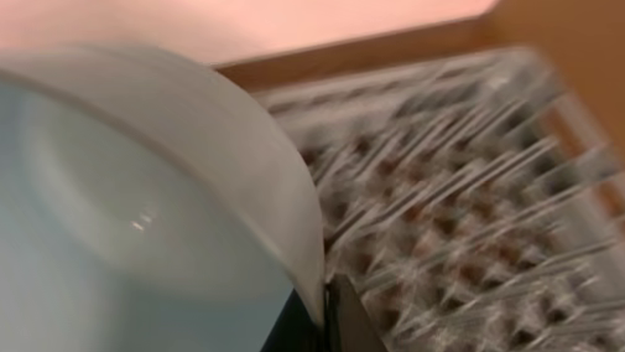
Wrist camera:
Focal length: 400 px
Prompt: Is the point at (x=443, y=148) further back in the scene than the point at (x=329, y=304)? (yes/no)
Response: yes

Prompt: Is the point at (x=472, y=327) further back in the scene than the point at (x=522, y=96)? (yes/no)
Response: no

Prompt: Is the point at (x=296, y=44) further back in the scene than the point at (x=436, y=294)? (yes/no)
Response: yes

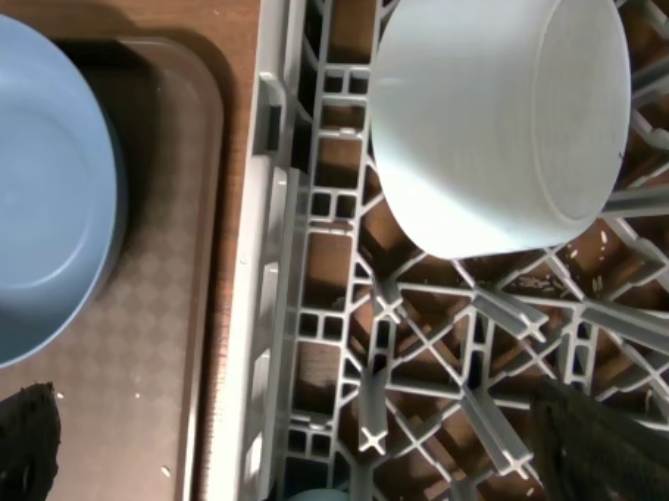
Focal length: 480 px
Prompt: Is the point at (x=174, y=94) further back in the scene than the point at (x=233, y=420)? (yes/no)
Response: yes

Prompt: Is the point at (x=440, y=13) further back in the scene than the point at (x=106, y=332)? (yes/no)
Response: no

